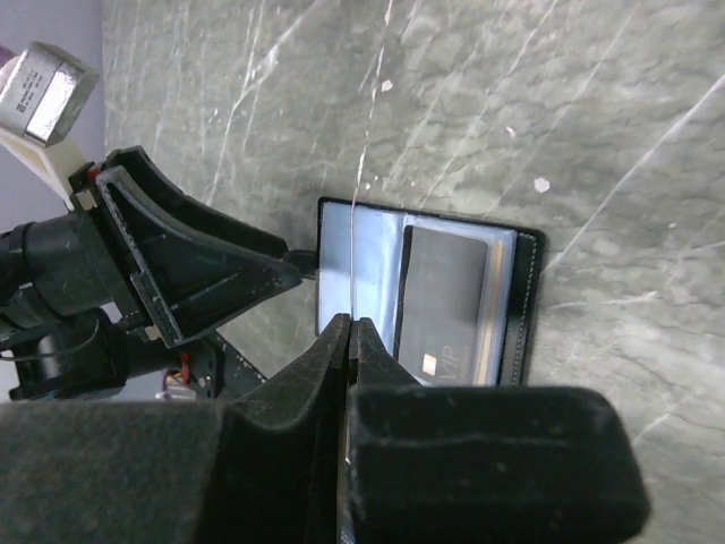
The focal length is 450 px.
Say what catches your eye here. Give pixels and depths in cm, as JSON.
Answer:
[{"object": "card", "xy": [354, 244], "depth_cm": 28.2}]

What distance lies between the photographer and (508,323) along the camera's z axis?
218 mm

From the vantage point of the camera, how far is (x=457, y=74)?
0.228 meters

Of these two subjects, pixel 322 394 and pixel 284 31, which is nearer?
pixel 322 394

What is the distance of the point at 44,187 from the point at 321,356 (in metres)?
0.687

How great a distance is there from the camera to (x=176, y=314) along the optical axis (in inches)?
10.01

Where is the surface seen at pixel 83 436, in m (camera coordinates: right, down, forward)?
(-0.021, 0.012, 0.032)

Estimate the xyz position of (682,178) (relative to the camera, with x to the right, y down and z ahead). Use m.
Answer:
(0.118, -0.034, 0.167)

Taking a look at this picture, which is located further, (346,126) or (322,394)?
(346,126)

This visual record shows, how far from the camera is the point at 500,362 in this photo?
222 mm

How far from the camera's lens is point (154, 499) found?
0.095 feet

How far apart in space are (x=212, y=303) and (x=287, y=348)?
11.9cm

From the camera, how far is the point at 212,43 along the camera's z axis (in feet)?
1.274

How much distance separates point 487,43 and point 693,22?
0.275ft

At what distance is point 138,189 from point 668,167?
240mm

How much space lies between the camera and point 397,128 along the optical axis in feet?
0.849

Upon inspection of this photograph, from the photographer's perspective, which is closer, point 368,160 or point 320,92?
point 368,160

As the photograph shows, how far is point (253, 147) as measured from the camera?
36.4 cm
